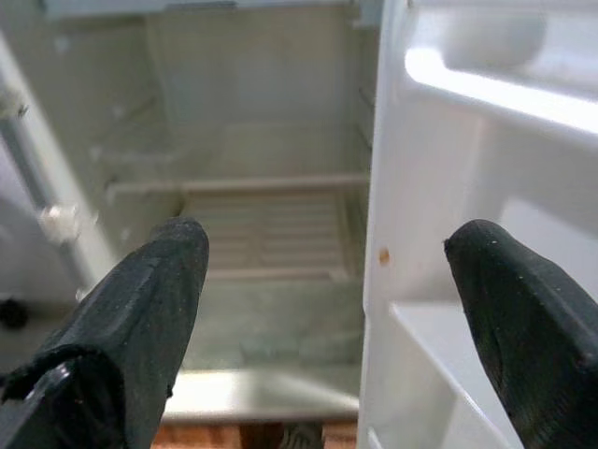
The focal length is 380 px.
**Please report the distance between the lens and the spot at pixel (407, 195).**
29.2 centimetres

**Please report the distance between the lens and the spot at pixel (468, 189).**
29.0 centimetres

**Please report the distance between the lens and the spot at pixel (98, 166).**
48.4 centimetres

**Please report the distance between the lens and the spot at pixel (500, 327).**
7.8 centimetres

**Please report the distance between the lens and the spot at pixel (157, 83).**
65.6 centimetres

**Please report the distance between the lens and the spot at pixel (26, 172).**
41.5 centimetres

